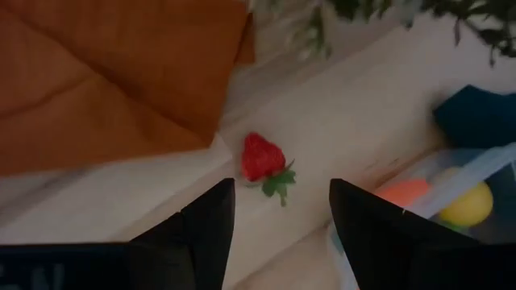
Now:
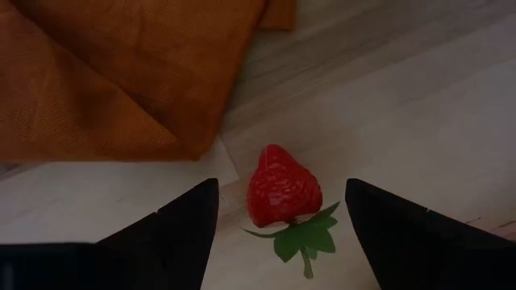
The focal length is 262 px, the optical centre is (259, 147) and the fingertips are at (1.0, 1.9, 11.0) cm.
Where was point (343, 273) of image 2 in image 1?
[305, 202]
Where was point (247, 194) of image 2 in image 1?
[242, 163]
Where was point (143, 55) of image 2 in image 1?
[167, 90]
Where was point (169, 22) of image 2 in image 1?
[180, 68]
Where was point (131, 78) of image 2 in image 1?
[160, 104]
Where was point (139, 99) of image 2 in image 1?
[167, 116]
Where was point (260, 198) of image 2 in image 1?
[250, 164]
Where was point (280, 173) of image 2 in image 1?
[259, 148]
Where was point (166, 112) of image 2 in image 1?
[186, 121]
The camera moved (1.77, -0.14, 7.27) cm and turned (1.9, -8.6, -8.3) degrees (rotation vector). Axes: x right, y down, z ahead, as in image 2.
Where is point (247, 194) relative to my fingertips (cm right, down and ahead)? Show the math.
Match in image 1: (242, 163)
Lens distortion: small
With the camera's turn undone = (242, 163) rotated by (-1.9, 8.6, 8.3) degrees = (278, 172)
Shift in x = 278 - 247 = 31 px
Pixels from centre = 278 - 259 = 19 px
Depth = (focal length * move right - pixels from centre * move ahead) / shift = (262 * 1.77 - 19 * 7.27) / 31 = (463.74 - 138.13) / 31 = 325.61 / 31 = 10.5 cm
Right of the camera = (x - centre x) * depth / focal length = (247 - 259) * 10.5 / 262 = -0.5 cm
Down from the camera = (y - centre y) * depth / focal length = (194 - 147) * 10.5 / 262 = 1.9 cm
Offset = (right, down, depth) - fingertips = (-0.5, 1.9, 10.5) - (1.0, 1.9, 11.0) = (-1.5, 0.0, -0.5) cm
Between the fingers? yes
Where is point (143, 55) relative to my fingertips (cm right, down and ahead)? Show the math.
Match in image 1: (167, 90)
Lens distortion: small
With the camera's turn undone = (167, 90) rotated by (-1.9, 8.6, 8.3) degrees = (218, 92)
Shift in x = 218 - 143 = 75 px
Pixels from centre = 218 - 259 = -41 px
Depth = (focal length * move right - pixels from centre * move ahead) / shift = (262 * 1.77 - (-41) * 7.27) / 75 = (463.74 - (-298.07)) / 75 = 761.81 / 75 = 10.2 cm
Right of the camera = (x - centre x) * depth / focal length = (143 - 259) * 10.2 / 262 = -4.5 cm
Down from the camera = (y - centre y) * depth / focal length = (55 - 147) * 10.2 / 262 = -3.6 cm
Offset = (right, down, depth) - fingertips = (-4.5, -3.6, 10.2) - (1.0, 1.9, 11.0) = (-5.5, -5.5, -0.8) cm
Between the fingers? no
